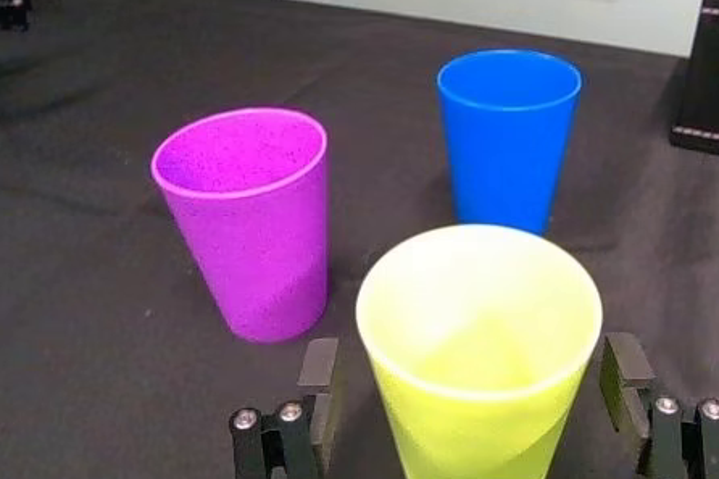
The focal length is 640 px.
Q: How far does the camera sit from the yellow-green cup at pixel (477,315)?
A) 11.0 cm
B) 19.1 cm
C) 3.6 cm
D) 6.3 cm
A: B
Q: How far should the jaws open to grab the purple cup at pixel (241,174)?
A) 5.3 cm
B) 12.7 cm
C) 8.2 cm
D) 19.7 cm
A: A
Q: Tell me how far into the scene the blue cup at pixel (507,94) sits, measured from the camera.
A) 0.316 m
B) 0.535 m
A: A
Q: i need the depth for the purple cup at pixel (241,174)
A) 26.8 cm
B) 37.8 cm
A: A
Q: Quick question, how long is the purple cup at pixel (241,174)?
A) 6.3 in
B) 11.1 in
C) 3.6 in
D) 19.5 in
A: C
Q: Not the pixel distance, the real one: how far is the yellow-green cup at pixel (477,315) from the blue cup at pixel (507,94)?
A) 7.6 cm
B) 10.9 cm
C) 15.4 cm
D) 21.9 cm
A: C
